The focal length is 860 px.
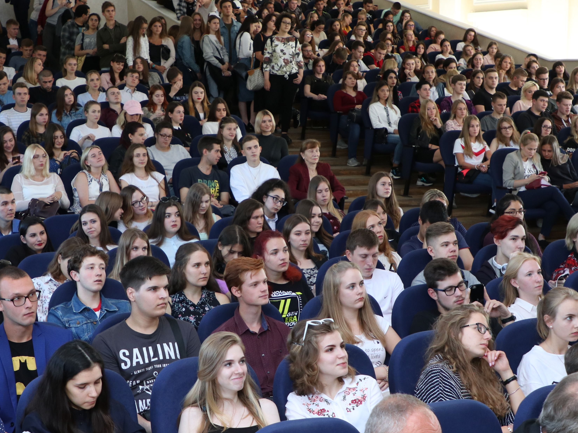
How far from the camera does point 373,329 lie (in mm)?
3784

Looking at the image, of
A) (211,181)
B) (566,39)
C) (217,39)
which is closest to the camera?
(211,181)

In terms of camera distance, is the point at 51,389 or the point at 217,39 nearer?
the point at 51,389

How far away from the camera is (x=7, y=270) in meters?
3.32

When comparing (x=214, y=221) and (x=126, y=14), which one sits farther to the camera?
(x=126, y=14)

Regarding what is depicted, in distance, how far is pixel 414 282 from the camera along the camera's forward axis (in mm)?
4623

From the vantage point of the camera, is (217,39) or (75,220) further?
(217,39)

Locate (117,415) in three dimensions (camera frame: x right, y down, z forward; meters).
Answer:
(-0.56, 0.65, 2.79)

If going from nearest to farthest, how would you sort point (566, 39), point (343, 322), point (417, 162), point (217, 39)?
point (343, 322)
point (417, 162)
point (217, 39)
point (566, 39)

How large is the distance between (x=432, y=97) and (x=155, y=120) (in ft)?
10.4

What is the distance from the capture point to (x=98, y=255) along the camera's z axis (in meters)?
3.86

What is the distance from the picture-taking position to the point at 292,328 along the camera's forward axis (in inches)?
134

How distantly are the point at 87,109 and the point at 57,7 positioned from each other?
13.4ft

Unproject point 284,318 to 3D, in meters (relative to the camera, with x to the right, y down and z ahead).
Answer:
(-0.02, 0.50, 4.24)

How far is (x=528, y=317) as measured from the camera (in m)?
4.10

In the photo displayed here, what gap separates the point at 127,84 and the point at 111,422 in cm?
625

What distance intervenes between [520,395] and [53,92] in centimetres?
643

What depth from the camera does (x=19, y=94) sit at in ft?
24.6

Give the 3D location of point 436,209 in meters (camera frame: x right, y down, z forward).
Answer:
(0.92, -0.04, 5.43)

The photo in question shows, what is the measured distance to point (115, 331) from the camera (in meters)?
3.35

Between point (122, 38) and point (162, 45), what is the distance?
0.54 m

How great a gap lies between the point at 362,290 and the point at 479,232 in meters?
2.35

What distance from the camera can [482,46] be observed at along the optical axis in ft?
41.5
